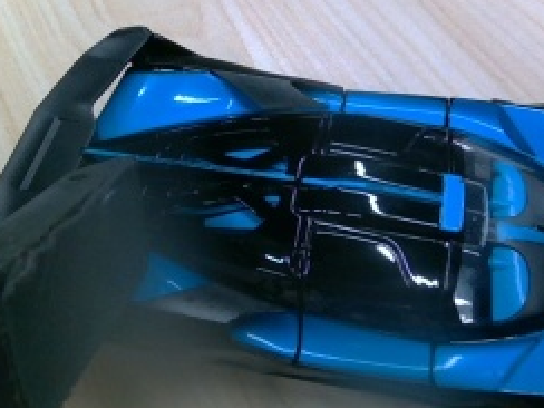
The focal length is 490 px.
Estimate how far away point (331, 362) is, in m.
0.088
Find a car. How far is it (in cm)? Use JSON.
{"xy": [382, 226], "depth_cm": 8.8}
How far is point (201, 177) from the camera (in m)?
0.099
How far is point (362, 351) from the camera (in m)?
0.088
